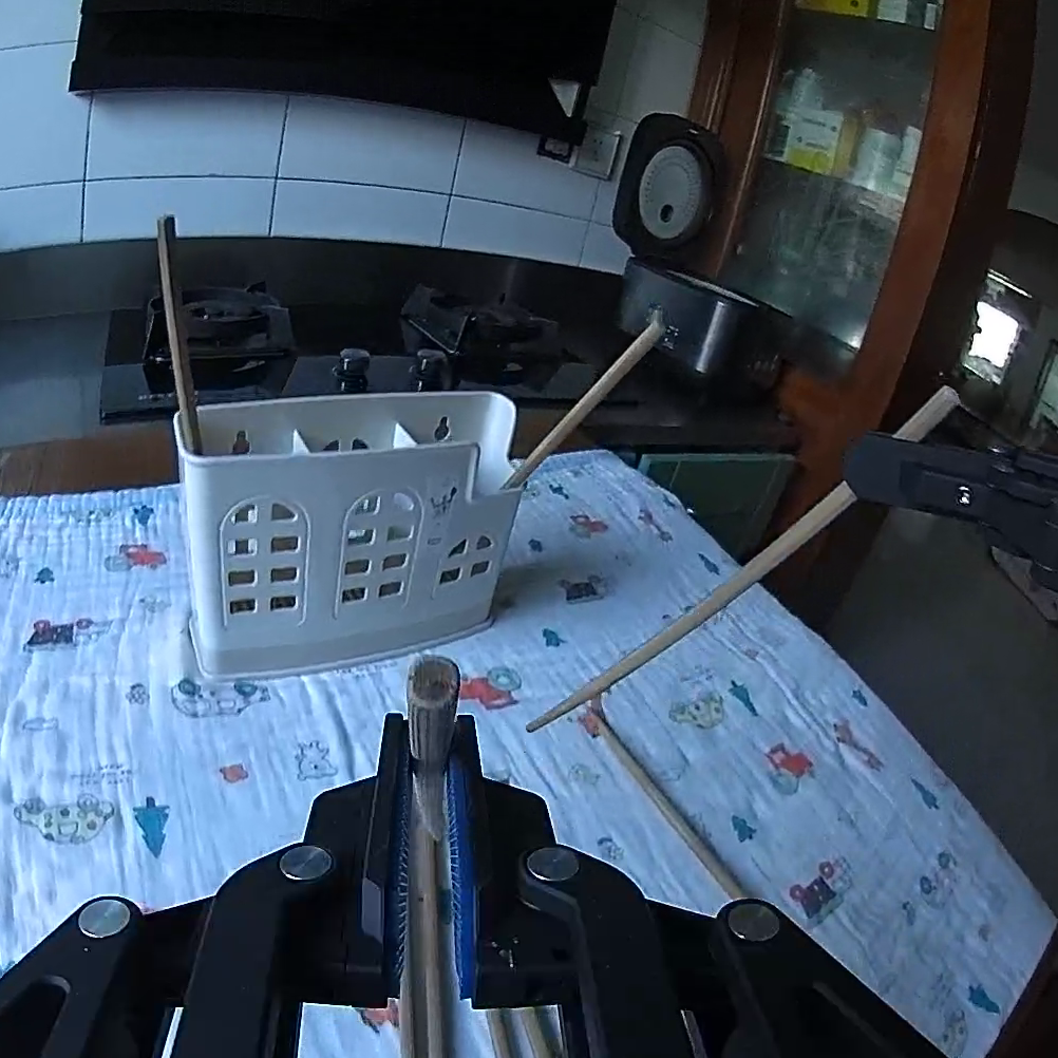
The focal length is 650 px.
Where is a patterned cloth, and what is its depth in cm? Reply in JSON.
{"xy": [3, 734], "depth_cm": 29.0}
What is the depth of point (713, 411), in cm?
99.5
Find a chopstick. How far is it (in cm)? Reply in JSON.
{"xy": [431, 723], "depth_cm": 10.4}
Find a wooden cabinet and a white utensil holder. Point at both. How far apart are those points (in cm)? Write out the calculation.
Wooden cabinet: pixel (848, 153), depth: about 85.9 cm
White utensil holder: pixel (346, 523), depth: about 32.3 cm
Gap across the image: about 113.8 cm
Depth gap = 85.9 - 32.3 = 53.6 cm
Distance = sqrt(gap across the image^2 + depth gap^2) = sqrt(113.8^2 + 53.6^2) = 125.8 cm
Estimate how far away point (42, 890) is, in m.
0.229
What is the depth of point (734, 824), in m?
0.323
